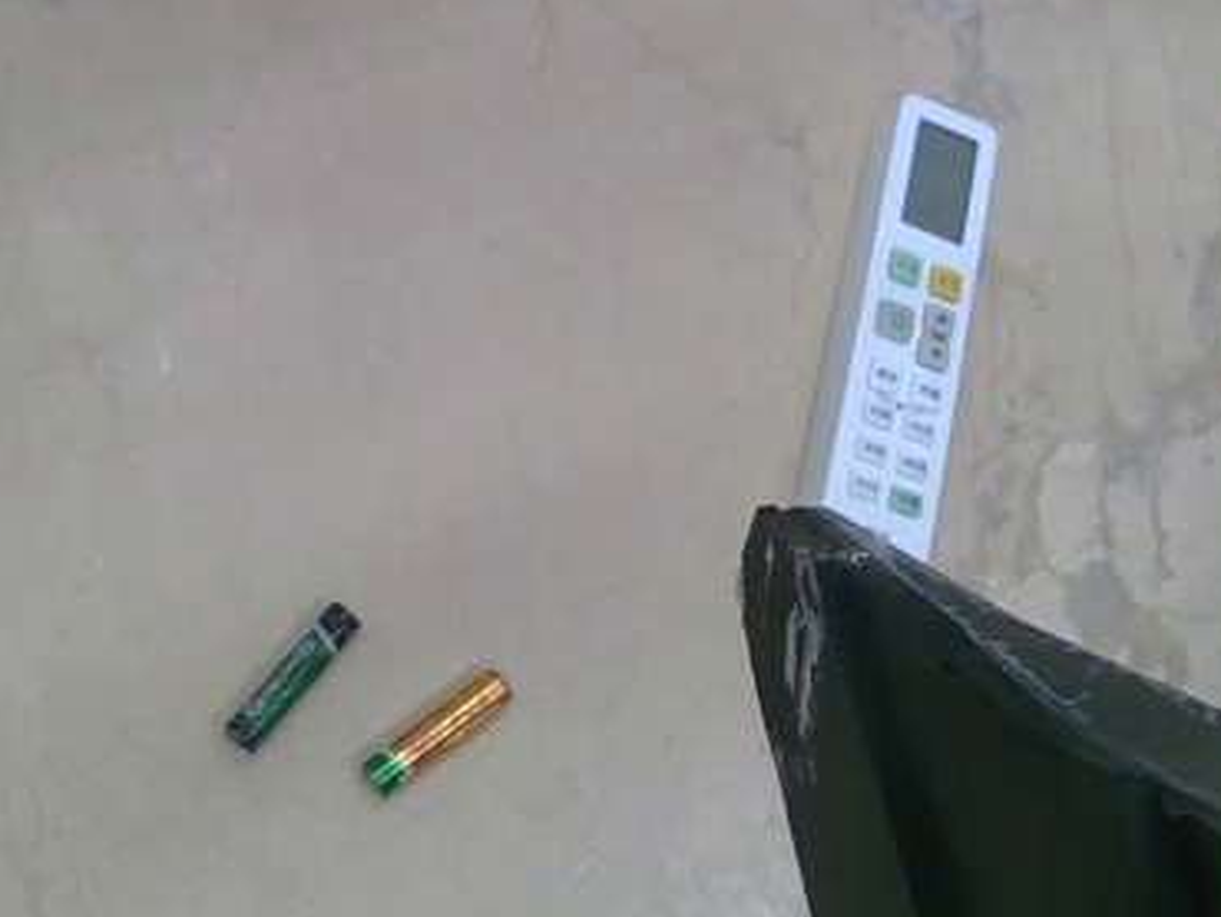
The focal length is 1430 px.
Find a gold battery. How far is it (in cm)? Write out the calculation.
Location: (478, 700)
Edge pixels: (370, 782), (505, 681)
Apparent span = √((505 − 370)² + (782 − 681)²) = 169 px
Actual span ≈ 4.3 cm
Distance from the camera = focal length × actual span ÷ apparent span = 1430 × 4.3 ÷ 169 = 36.4 cm
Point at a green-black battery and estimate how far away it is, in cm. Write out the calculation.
Location: (329, 633)
Edge pixels: (235, 742), (350, 609)
Apparent span = √((350 − 235)² + (742 − 609)²) = 176 px
Actual span ≈ 4.3 cm
Distance from the camera = focal length × actual span ÷ apparent span = 1430 × 4.3 ÷ 176 = 34.9 cm
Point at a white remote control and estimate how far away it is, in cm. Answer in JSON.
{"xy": [885, 402], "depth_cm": 41.1}
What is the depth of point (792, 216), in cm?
44.4
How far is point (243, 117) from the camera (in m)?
0.409
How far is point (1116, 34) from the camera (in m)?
0.498
